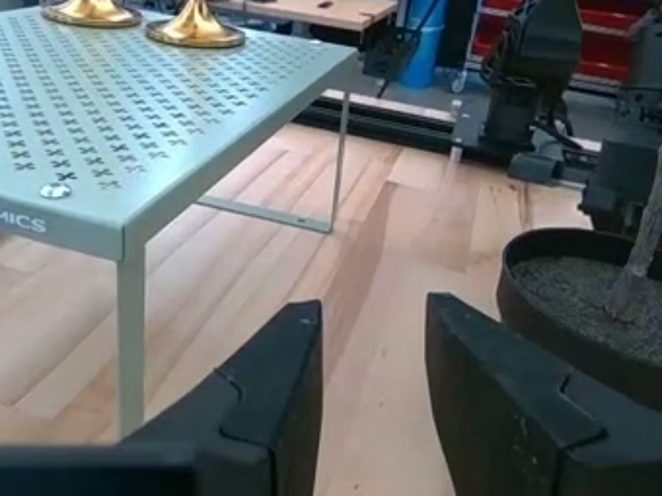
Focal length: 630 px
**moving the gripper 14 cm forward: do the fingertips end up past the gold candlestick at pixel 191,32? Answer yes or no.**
no

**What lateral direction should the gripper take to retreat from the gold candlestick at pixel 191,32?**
right

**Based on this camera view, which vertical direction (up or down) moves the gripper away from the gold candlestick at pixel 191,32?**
down

